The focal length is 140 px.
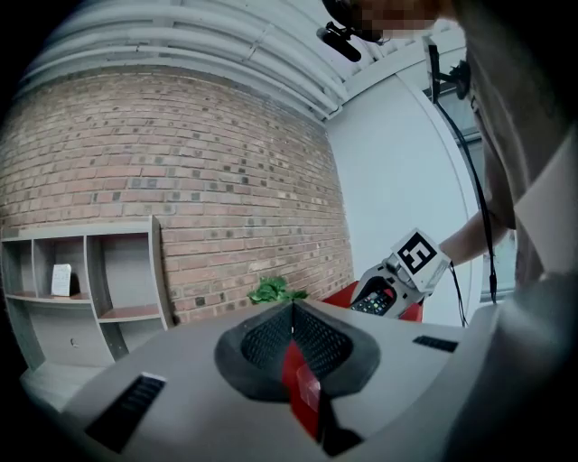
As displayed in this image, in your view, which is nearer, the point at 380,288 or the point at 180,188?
the point at 380,288

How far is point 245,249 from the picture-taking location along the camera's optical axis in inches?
26.43

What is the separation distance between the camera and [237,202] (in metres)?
0.68

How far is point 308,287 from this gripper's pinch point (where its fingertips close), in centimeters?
86.3

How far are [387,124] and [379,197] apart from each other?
745 millimetres

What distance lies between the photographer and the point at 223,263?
596 millimetres

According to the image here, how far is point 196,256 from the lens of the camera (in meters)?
0.53

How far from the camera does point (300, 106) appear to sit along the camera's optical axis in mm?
1221

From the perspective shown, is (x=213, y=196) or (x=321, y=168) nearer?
(x=213, y=196)

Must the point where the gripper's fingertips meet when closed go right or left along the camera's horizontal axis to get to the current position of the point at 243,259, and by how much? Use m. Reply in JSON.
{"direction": "left", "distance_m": 0.231}

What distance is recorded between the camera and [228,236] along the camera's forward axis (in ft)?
2.06

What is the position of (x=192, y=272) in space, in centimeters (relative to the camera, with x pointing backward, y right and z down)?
(-50.5, -41.0, 17.7)

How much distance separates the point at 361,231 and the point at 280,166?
38.15 inches

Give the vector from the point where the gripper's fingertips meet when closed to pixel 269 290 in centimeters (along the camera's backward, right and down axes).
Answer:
(-48.8, -9.2, 21.6)

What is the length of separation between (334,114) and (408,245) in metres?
1.72

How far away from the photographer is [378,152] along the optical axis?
41.44 inches

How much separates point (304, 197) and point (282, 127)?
638mm

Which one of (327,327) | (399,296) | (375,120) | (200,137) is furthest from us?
(375,120)

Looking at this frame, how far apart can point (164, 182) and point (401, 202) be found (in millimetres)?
1586

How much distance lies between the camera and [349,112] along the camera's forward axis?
1221 millimetres

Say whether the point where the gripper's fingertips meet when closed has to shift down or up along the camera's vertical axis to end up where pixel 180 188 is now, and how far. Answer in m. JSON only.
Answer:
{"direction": "up", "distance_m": 0.254}

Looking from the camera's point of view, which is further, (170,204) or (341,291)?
(341,291)

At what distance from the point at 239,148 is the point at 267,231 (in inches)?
21.02

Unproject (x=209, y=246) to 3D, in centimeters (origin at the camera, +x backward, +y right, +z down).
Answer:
(-56.5, -35.7, 6.7)

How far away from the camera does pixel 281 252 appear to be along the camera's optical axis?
2.635ft

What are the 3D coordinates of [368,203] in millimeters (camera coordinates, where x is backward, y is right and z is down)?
(-1181, 778, -276)

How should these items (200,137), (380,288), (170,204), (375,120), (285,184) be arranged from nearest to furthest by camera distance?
(380,288), (170,204), (200,137), (285,184), (375,120)
